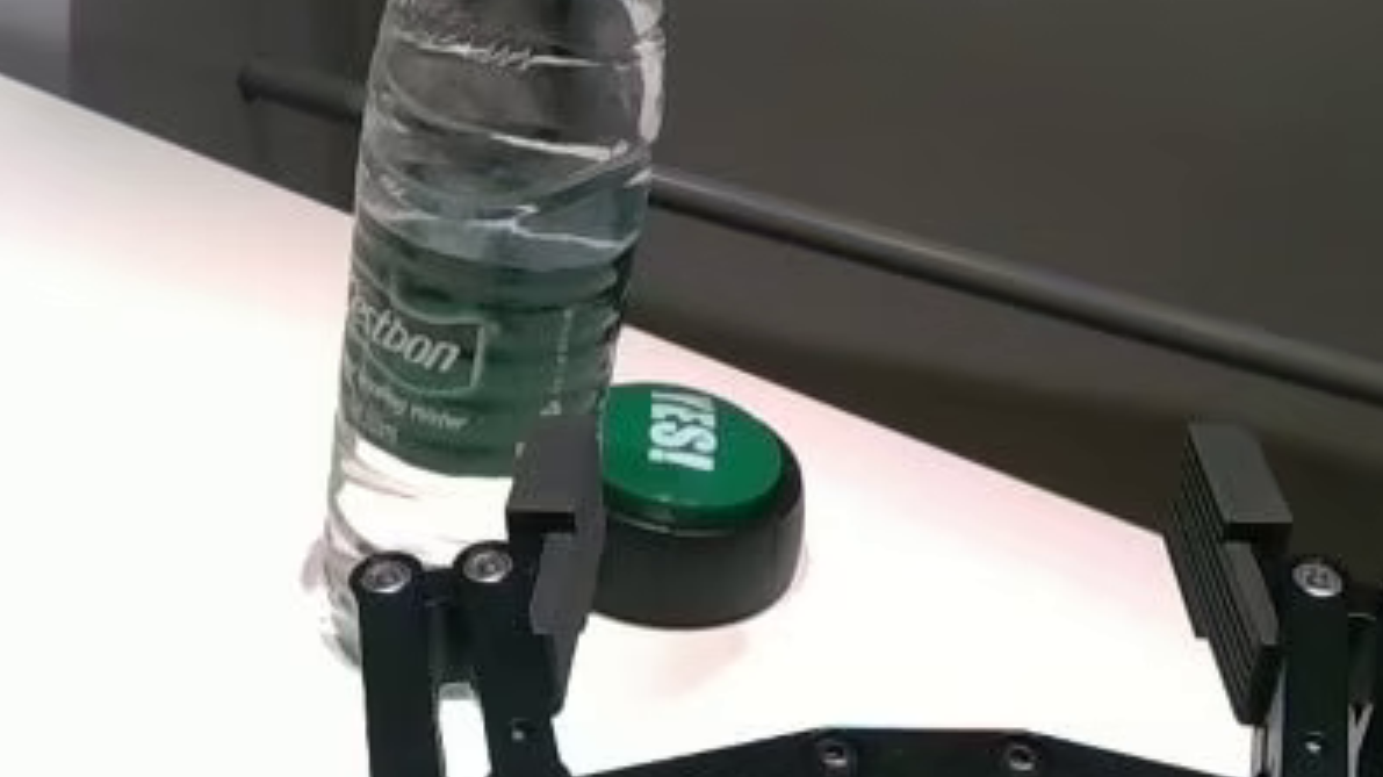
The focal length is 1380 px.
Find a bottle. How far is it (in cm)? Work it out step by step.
Location: (506, 137)
Edge pixels: (361, 161), (645, 197)
Size in the image = sqrt((645 - 361)**2 + (197 - 161)**2) = 286 px
Actual size ~ 5.5 cm
Depth = focal length * actual size / size in the image = 1380 * 5.5 / 286 = 26.5 cm
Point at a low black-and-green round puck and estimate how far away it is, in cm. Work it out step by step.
Location: (701, 486)
Edge pixels: (696, 627), (705, 393)
Size in the image = sqrt((705 - 696)**2 + (627 - 393)**2) = 234 px
Actual size ~ 6.9 cm
Depth = focal length * actual size / size in the image = 1380 * 6.9 / 234 = 40.7 cm
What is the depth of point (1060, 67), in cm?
88.4
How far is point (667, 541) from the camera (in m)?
0.36
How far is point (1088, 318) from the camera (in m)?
0.74
